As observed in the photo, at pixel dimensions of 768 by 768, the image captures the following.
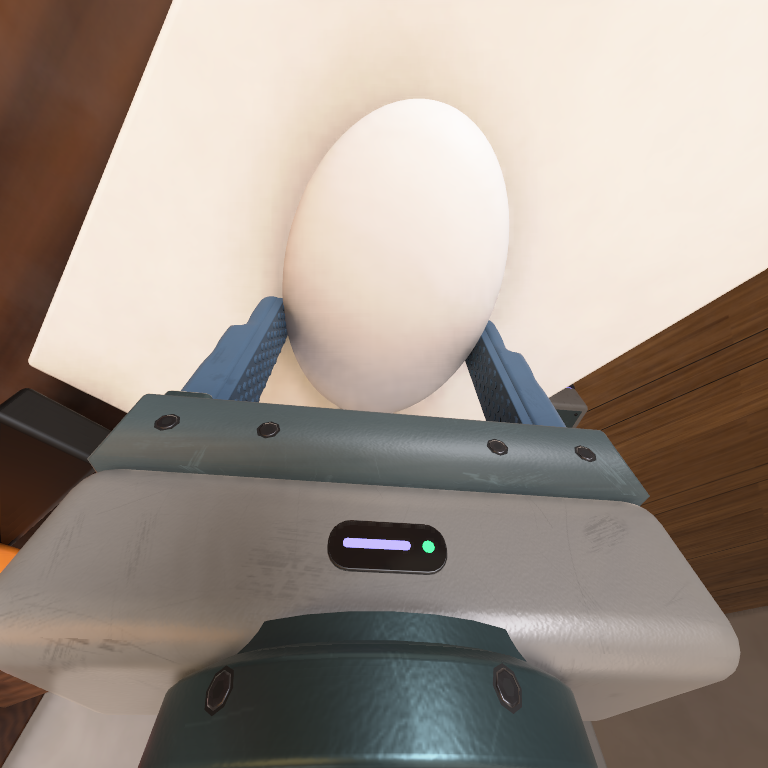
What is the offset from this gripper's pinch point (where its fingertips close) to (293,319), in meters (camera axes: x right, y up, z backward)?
(-0.037, 0.001, 0.015)

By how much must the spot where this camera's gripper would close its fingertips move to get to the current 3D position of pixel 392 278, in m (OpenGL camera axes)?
(0.006, 0.010, 0.042)

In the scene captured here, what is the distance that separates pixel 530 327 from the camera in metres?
0.192

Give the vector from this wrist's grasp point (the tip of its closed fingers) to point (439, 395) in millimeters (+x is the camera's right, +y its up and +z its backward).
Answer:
(40, -36, -61)

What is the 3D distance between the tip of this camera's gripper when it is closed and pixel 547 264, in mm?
92

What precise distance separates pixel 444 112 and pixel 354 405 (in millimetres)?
123

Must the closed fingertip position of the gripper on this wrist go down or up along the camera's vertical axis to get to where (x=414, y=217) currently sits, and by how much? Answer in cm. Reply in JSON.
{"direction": "up", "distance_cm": 2.6}

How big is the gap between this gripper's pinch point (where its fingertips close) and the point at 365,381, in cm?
2.8

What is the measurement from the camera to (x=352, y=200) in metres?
0.109

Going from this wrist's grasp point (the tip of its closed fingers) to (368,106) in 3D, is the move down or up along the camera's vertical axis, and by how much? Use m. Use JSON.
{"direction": "up", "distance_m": 0.081}

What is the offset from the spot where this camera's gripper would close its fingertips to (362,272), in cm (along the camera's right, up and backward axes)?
(-0.5, 1.2, 4.1)

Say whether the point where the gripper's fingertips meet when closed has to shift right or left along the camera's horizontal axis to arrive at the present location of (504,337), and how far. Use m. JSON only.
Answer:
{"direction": "right", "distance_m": 0.073}

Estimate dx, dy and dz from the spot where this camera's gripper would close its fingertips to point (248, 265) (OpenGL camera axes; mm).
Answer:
(-66, 32, -7)

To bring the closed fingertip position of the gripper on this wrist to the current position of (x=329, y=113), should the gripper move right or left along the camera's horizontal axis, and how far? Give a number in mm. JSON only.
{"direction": "left", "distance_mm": 19}

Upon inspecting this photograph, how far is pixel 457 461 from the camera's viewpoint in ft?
0.230

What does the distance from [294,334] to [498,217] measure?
3.75 inches

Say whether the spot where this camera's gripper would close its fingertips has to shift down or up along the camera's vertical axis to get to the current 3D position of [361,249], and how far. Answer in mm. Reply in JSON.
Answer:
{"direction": "up", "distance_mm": 19}

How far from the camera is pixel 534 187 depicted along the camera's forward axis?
0.148m

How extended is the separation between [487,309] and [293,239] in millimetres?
79

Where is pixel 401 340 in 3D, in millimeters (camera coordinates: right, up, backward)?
(7, 18, -135)
